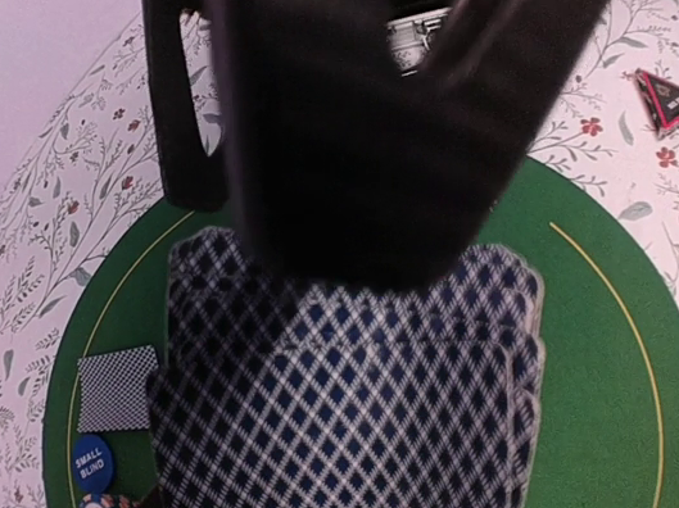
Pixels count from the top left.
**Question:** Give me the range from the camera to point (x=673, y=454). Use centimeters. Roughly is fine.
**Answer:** about 19 cm

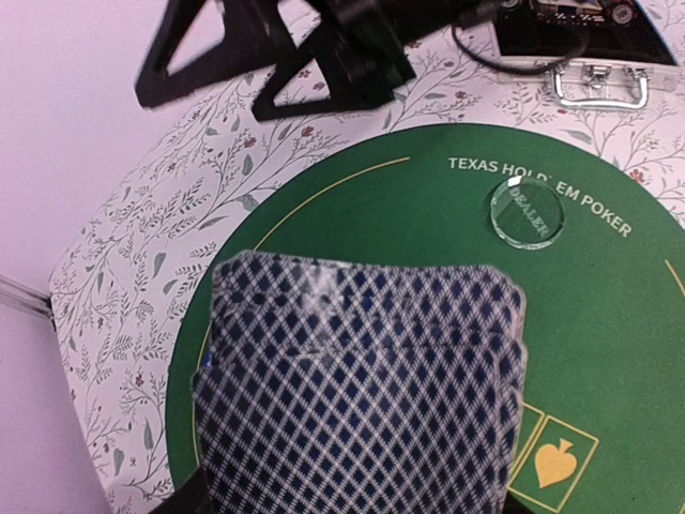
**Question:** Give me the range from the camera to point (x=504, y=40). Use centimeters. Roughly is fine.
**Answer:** about 30 cm

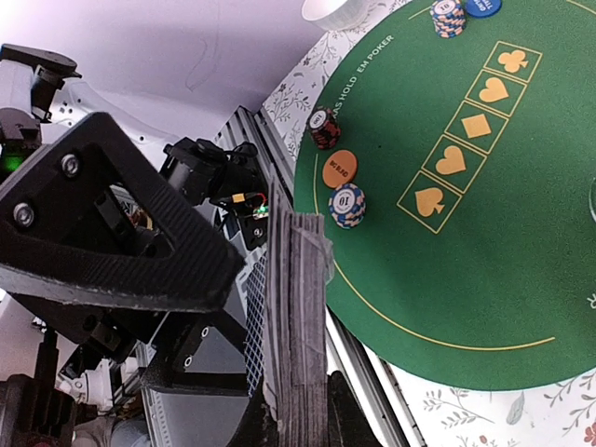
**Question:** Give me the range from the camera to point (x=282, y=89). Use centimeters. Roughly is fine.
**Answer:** about 52 cm

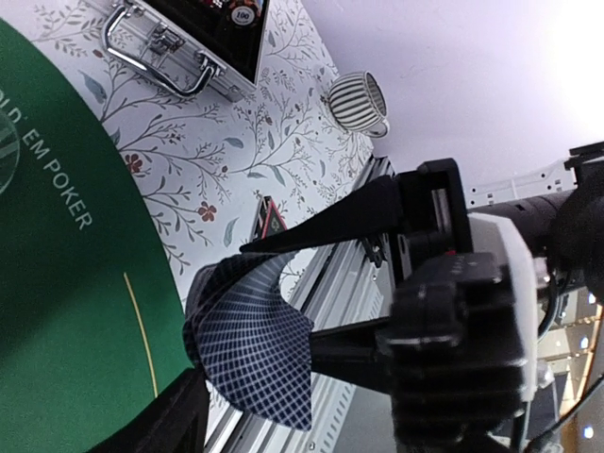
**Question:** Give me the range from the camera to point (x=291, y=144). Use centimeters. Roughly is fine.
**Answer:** about 38 cm

